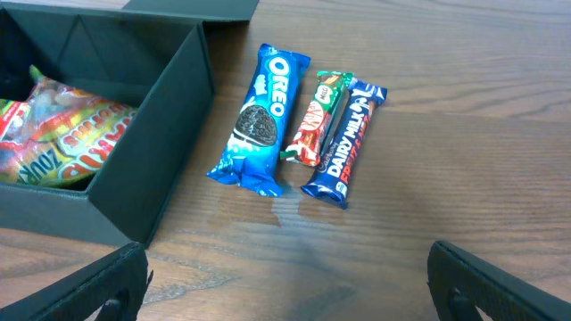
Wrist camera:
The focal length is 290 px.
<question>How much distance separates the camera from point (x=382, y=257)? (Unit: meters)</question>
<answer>Its depth is about 0.21 meters.</answer>
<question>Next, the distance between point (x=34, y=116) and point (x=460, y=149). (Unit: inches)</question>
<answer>My estimate is 15 inches.</answer>
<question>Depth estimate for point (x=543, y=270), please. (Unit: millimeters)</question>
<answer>The depth is 209 millimeters.</answer>
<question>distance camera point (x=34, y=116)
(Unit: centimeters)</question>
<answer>Depth: 25 centimeters.</answer>
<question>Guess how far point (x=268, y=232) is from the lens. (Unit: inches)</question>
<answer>Estimated at 9 inches.</answer>
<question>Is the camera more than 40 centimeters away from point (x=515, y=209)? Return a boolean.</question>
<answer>false</answer>
